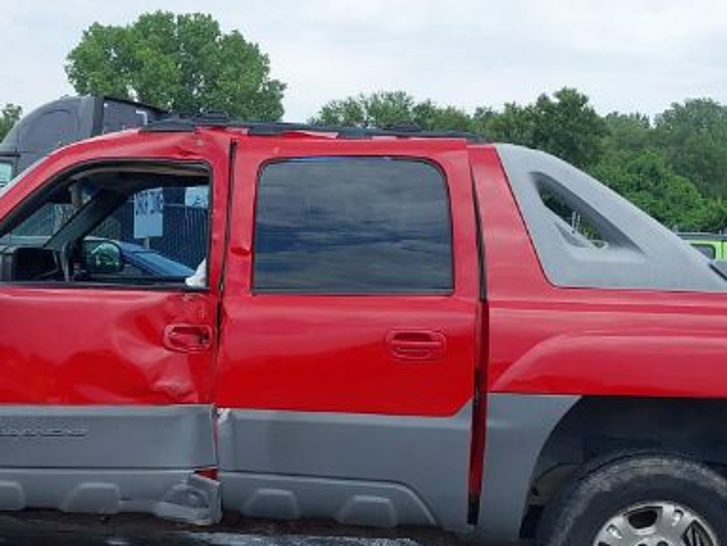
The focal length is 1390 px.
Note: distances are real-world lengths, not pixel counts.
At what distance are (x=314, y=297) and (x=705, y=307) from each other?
1.46 m

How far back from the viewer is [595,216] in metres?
5.55

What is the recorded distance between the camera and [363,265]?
541cm

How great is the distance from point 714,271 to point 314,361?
1.58 meters

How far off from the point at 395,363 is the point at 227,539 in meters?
2.30

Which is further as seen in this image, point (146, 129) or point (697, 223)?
point (697, 223)

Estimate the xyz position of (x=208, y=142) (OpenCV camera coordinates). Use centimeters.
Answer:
(-63, -53, 561)

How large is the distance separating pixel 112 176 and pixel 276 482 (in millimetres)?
1535

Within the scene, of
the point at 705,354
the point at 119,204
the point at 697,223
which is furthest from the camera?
the point at 697,223

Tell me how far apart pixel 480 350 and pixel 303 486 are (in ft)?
2.78

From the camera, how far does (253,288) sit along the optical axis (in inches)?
212

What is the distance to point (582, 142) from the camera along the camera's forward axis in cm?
4669

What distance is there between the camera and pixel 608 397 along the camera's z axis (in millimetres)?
5387

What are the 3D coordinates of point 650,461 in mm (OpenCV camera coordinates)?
(1075, 711, 5329)

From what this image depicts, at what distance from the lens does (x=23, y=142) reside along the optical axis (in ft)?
57.0

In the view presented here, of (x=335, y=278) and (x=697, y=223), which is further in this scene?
(x=697, y=223)

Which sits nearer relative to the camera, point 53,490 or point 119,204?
point 53,490

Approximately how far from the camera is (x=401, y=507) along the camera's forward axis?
17.4 ft

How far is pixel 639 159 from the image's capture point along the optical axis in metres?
48.6

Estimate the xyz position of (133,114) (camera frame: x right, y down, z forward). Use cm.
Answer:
(-293, -202, 1758)

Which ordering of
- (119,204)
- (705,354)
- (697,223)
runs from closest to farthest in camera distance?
(705,354) < (119,204) < (697,223)

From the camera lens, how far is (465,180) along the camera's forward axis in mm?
5488

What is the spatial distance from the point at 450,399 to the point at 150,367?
3.80 feet
